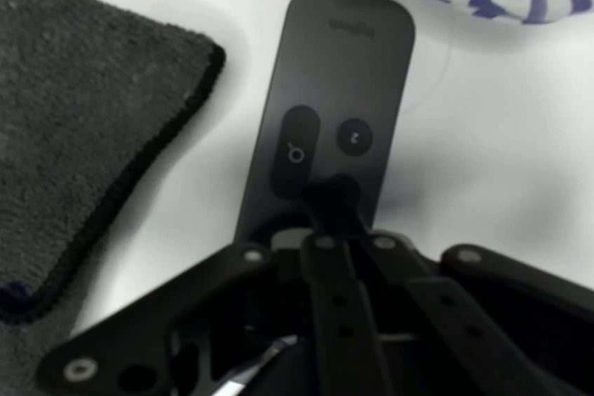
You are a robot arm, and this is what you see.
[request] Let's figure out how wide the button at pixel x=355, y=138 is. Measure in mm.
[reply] 13 mm
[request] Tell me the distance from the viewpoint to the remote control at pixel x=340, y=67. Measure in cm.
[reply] 18.1 cm
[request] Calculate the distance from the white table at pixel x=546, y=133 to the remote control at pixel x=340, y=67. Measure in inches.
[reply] 3.2 in
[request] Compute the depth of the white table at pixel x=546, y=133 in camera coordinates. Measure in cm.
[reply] 18.9 cm
